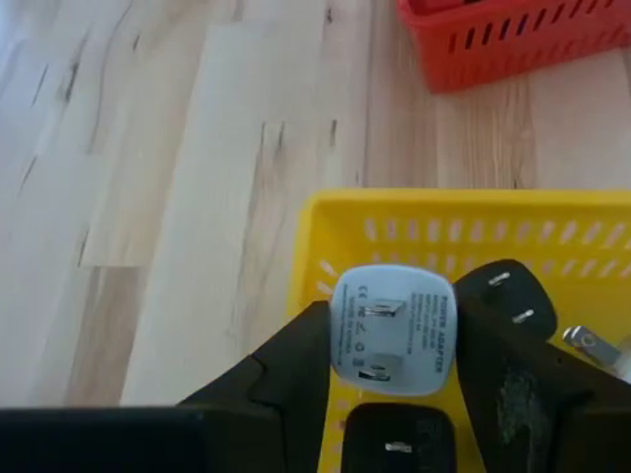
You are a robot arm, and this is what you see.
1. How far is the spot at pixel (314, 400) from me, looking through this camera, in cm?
7.9
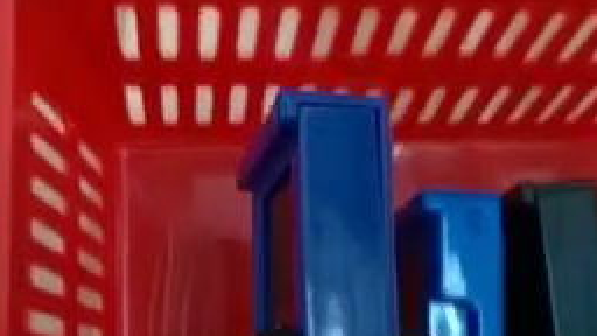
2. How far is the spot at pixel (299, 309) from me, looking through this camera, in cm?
9.9
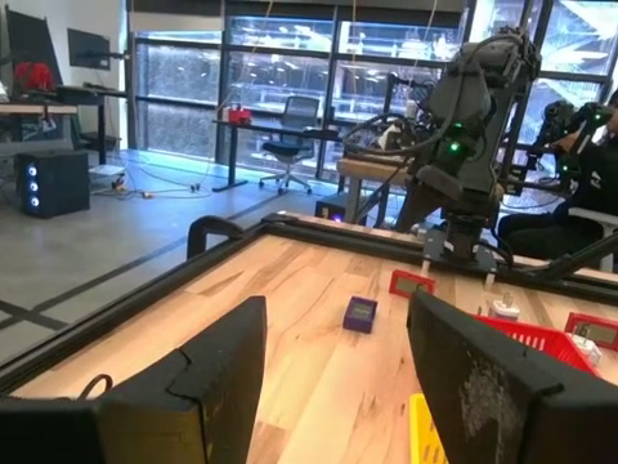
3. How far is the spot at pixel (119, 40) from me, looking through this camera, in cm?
440.9
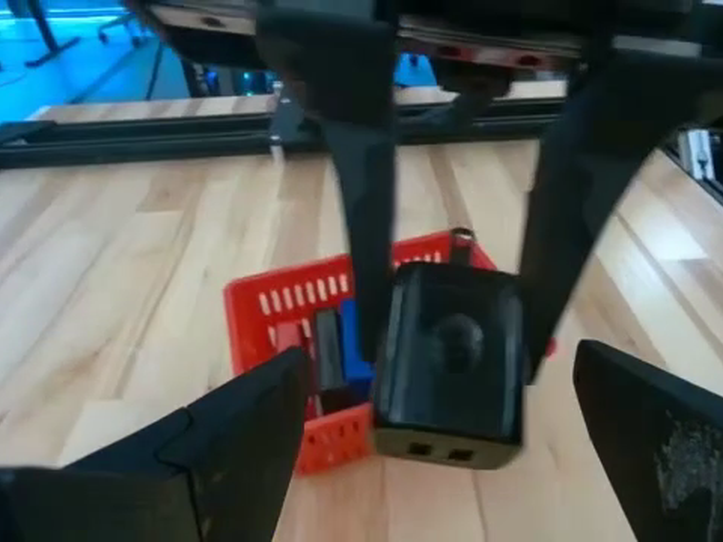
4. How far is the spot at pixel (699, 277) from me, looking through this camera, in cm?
34.2
